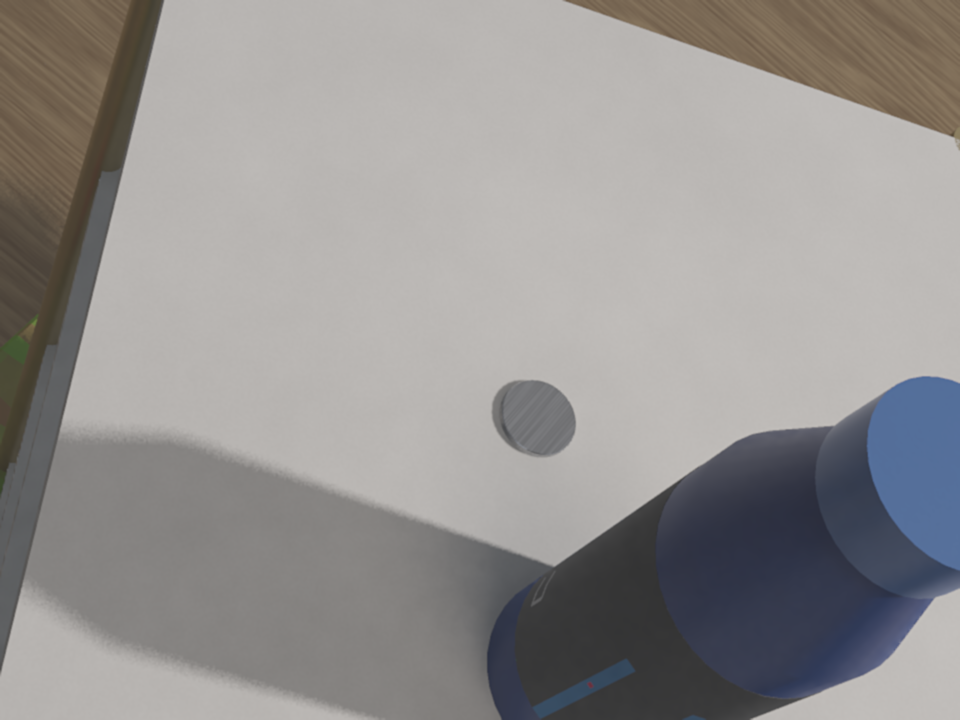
Prompt: Give the depth of the spot at 720,609 relative to the camera.
Response: around 9.2 in

Prompt: I want to know how far the coin seen at 537,418 is from the camera.
Response: around 13.3 in

Prompt: Checking: how far is the bottle seen at 748,575 from the spot at 186,336?
Response: around 5.5 in

Prompt: Depth to the bottle seen at 748,575, please.
Response: around 9.0 in

Prompt: Would you say the spot at 675,519 lies more than 5.6 in from where the camera is? Write 1 for yes and 0 for no.
Response: 1

Prompt: How far does the spot at 408,669 lie from the point of view of this shot?
Response: around 12.0 in

Prompt: hey which is further back, the spot at 736,74 or the spot at 186,336
Response: the spot at 736,74

Prompt: From where this photo was taken, how far away is the spot at 460,105?
Response: around 14.5 in

